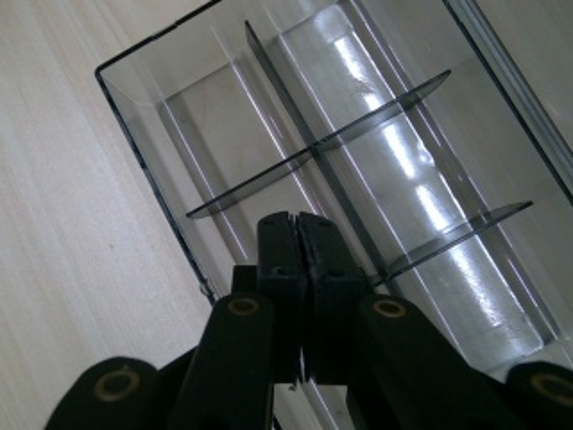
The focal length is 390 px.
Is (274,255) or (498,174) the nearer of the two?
(274,255)

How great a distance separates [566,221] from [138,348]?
199 millimetres

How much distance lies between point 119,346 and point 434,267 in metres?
0.149

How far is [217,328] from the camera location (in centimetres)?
6.4

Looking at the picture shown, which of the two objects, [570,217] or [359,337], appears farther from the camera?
[570,217]

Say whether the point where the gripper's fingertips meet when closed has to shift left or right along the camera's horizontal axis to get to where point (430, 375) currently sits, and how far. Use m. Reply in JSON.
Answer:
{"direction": "right", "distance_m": 0.020}

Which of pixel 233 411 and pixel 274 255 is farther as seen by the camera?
pixel 274 255

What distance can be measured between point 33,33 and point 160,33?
0.101 metres

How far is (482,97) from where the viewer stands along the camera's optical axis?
0.593 ft

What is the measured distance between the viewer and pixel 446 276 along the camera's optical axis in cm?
17.7

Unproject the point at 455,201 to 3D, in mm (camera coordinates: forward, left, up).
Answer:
(178, -74, 6)

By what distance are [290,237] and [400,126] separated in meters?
0.109

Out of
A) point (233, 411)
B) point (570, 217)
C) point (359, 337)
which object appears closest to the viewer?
point (233, 411)

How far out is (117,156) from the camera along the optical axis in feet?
0.602

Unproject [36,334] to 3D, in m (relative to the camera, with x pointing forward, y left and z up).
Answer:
(0.179, 0.122, -0.058)

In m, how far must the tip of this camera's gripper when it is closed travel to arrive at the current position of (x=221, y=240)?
0.073

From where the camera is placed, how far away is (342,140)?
0.565 ft

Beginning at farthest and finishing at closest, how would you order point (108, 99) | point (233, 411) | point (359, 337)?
point (108, 99), point (359, 337), point (233, 411)

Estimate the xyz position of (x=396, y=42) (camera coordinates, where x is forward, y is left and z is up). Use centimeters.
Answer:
(18.3, -5.0, 8.0)

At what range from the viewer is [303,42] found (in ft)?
0.604

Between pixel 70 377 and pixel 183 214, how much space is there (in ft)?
0.313

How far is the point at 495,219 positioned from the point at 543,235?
0.035 metres

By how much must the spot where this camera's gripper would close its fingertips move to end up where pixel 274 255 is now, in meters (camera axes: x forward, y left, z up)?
(-0.027, 0.002, -0.002)

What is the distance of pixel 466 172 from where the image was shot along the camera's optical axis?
179mm

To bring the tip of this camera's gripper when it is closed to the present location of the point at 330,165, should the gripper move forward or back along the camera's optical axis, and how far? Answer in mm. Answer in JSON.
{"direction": "forward", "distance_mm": 68}

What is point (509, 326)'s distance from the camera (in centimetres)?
17.5

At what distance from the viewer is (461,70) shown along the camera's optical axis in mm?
181
